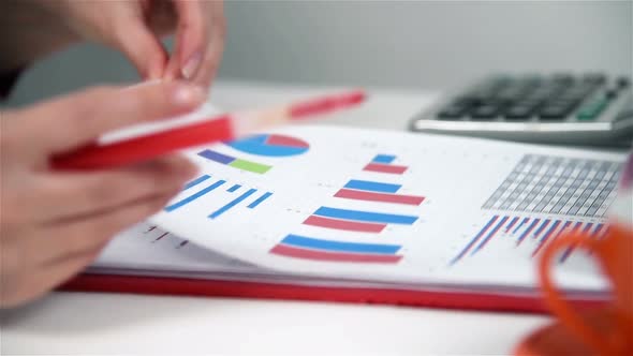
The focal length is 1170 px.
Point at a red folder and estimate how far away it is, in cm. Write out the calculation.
Location: (309, 295)
Endpoints: (60, 286), (601, 303)
Span in the image = sqrt((601 - 60)**2 + (303 - 286)**2) = 541 px
True span ~ 27.1 cm
Distance from the camera = focal length * true span / span in the image = 1170 * 27.1 / 541 = 58.6 cm
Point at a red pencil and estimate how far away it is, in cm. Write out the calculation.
Location: (202, 133)
Endpoints: (52, 165), (365, 97)
Span in the image = sqrt((365 - 52)**2 + (165 - 97)**2) = 320 px
True span ~ 13.9 cm
Distance from the camera = focal length * true span / span in the image = 1170 * 13.9 / 320 = 50.8 cm
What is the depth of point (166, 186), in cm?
52.9
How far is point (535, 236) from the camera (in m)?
0.604
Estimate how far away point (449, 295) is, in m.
0.575
